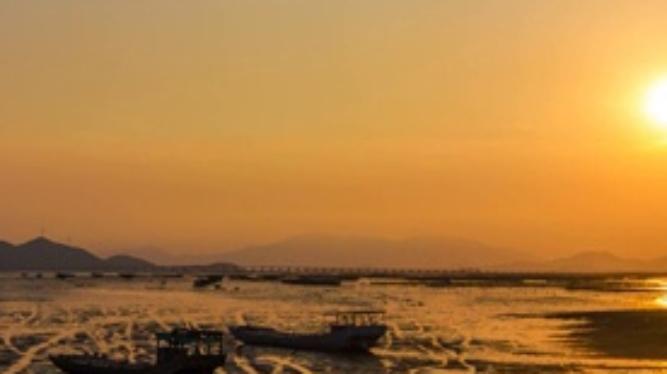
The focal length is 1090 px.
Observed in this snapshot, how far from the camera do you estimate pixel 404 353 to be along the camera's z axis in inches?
2754

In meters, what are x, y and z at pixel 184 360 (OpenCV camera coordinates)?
(-6.79, 7.90, 49.67)

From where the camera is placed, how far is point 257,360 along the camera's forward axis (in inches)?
2578

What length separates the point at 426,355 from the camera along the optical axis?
68177 mm

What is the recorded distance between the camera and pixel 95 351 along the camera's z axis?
67.9 m

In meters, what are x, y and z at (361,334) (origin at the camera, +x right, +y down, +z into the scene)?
(1.60, 9.03, 68.16)

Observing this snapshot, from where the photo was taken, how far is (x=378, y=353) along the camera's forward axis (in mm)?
69599

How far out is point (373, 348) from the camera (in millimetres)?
71970

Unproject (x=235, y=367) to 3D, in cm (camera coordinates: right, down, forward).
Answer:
(-547, 1001, 6073)

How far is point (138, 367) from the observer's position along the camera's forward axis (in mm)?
50702

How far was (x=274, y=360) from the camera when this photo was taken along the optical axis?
2584 inches

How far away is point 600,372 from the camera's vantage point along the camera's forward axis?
59432 mm
